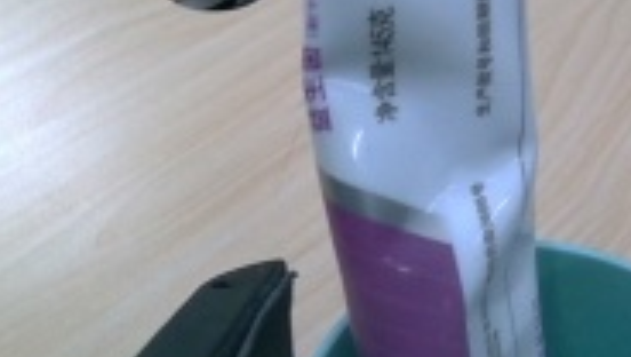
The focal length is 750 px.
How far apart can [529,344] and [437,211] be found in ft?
0.119

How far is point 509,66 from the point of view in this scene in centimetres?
10.5

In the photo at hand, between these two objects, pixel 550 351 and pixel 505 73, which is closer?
pixel 505 73

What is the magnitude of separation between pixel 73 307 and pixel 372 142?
173mm

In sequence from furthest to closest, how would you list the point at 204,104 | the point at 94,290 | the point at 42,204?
the point at 204,104
the point at 42,204
the point at 94,290

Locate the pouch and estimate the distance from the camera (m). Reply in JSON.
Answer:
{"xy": [423, 111], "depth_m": 0.104}

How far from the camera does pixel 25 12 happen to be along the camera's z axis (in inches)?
14.11

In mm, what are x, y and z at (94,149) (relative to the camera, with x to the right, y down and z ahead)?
(-80, -10, 299)

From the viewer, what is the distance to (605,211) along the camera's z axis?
10.89 inches

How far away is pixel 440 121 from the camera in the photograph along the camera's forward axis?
10.5cm

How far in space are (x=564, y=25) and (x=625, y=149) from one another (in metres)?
0.088

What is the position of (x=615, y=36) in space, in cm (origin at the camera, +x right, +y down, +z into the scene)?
(14.8, -7.1, 35.7)

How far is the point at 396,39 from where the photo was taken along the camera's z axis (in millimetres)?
100

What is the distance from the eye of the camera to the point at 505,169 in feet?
0.362

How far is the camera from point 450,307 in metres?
0.109

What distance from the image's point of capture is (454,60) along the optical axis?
0.102 m

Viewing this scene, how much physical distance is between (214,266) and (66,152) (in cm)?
7.8

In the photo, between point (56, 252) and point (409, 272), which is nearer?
point (409, 272)
